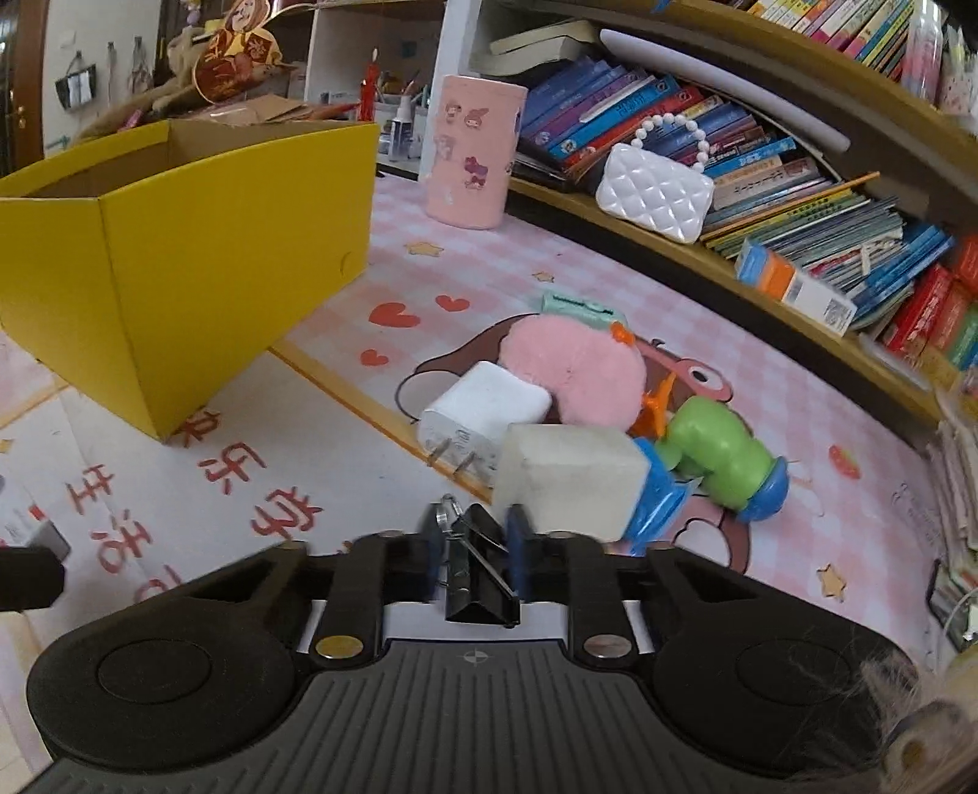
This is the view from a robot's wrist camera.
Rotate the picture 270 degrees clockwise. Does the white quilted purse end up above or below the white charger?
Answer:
above
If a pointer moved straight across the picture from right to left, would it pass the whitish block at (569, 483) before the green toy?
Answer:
no
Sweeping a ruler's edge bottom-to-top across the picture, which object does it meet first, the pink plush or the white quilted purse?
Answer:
the pink plush
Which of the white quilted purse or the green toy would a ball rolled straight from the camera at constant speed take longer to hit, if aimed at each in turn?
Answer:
the white quilted purse
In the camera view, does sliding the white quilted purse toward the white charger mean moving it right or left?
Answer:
left
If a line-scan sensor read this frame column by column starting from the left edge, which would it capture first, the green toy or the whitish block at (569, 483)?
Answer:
the whitish block
